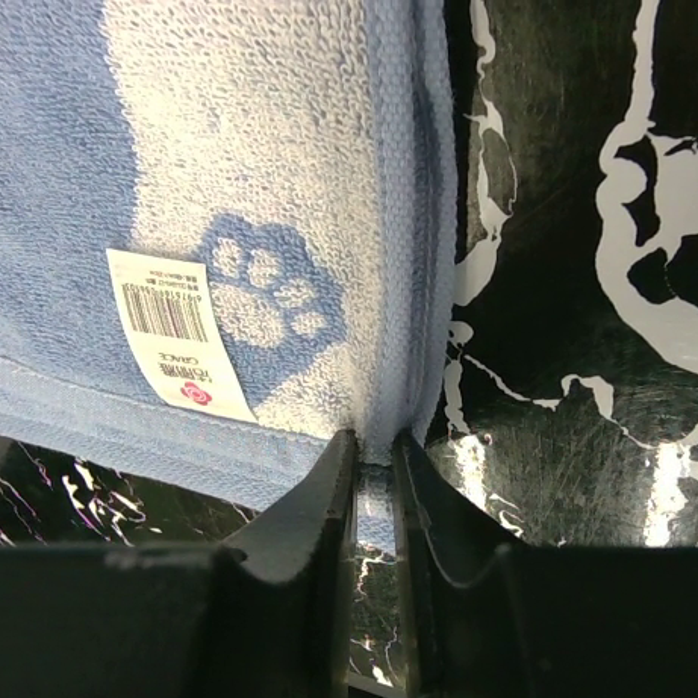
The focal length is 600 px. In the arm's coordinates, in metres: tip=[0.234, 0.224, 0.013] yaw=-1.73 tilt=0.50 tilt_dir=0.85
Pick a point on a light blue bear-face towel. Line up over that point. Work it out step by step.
Light blue bear-face towel: at (259, 140)
Spot straight below the gripper: (374, 447)
Offset right in the picture: about -0.020 m
Offset up in the picture: about 0.074 m
Picture right, in the arm's axes = (cos(yaw), sin(yaw)) = (cos(-1.73), sin(-1.73)) = (-0.159, -0.987)
Picture up, in the arm's axes = (-sin(yaw), cos(yaw)) = (0.987, -0.159)
Move = offset right * picture right + offset up * picture up = -0.020 * (-0.159, -0.987) + 0.074 * (0.987, -0.159) = (0.076, 0.008) m
Goal = tip + move = (0.234, 0.224) + (0.076, 0.008) = (0.310, 0.232) m
Length of the move = sqrt(0.076^2 + 0.008^2) = 0.076 m
Lined up before moving (within 0.02 m)? 0.076 >= 0.02, so no
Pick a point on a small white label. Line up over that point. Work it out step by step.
Small white label: at (161, 294)
Spot straight below the gripper: (374, 447)
Offset right in the picture: about -0.053 m
Offset up in the picture: about 0.035 m
Picture right, in the arm's axes = (cos(yaw), sin(yaw)) = (cos(-1.73), sin(-1.73)) = (-0.159, -0.987)
Picture up, in the arm's axes = (-sin(yaw), cos(yaw)) = (0.987, -0.159)
Move = offset right * picture right + offset up * picture up = -0.053 * (-0.159, -0.987) + 0.035 * (0.987, -0.159) = (0.043, 0.047) m
Goal = tip + move = (0.234, 0.224) + (0.043, 0.047) = (0.277, 0.271) m
Length of the move = sqrt(0.043^2 + 0.047^2) = 0.064 m
Lined up before moving (within 0.02 m)? 0.064 >= 0.02, so no
